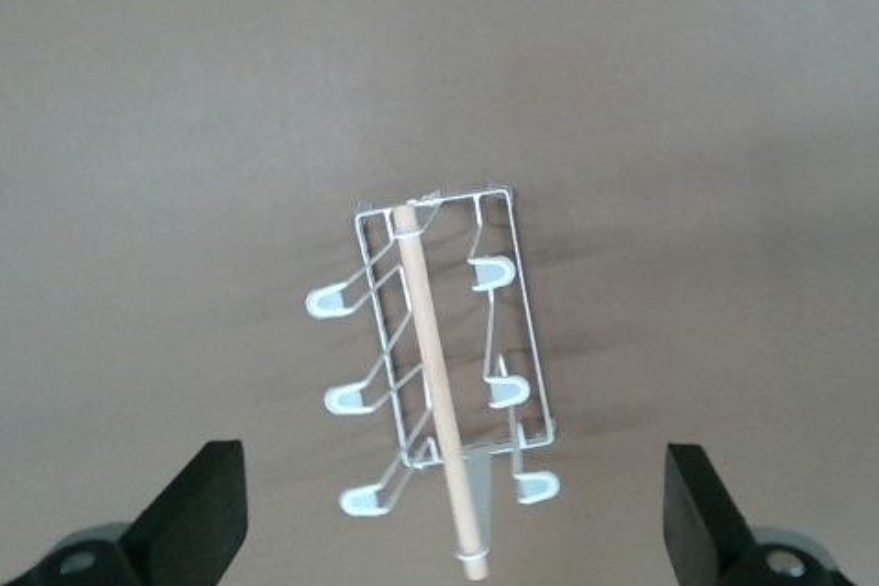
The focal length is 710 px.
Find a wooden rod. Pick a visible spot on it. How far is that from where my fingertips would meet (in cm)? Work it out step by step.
Where the fingertips would meet: at (454, 486), depth ~ 16.4 cm
Wooden rod: at (470, 548), depth ~ 45.4 cm
Ahead = object depth - fingertip depth = 45.4 - 16.4 = 29.0 cm
Right of the fingertips ~ -0.8 cm
Down from the fingertips ~ 15.0 cm
Straight-line distance = sqrt(ahead**2 + right**2 + down**2) = sqrt(29.0**2 + (-0.8)**2 + 15.0**2) = 32.7 cm
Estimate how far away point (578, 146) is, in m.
0.601
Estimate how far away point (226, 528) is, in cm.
14.2
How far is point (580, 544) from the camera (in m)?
0.643
